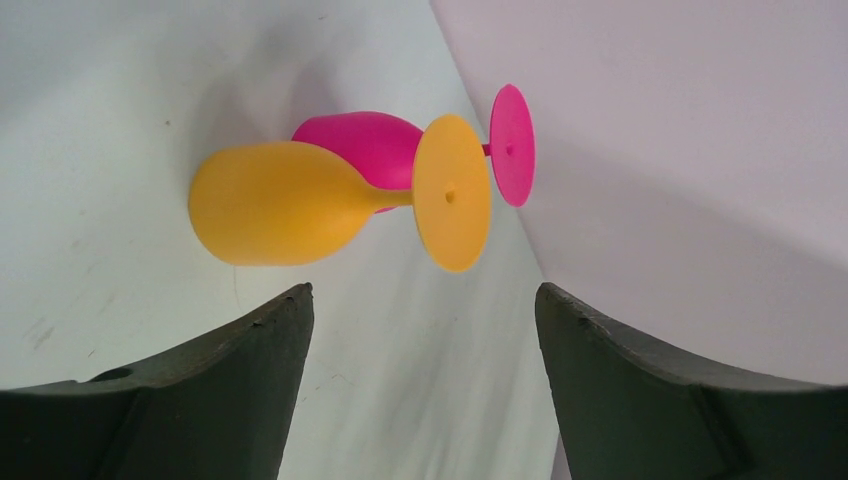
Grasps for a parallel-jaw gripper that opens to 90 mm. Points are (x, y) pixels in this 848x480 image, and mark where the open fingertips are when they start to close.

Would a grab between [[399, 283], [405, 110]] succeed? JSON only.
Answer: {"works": true}

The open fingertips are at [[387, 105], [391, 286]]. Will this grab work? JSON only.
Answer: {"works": true}

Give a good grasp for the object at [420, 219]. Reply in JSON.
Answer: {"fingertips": [[400, 108], [412, 281]]}

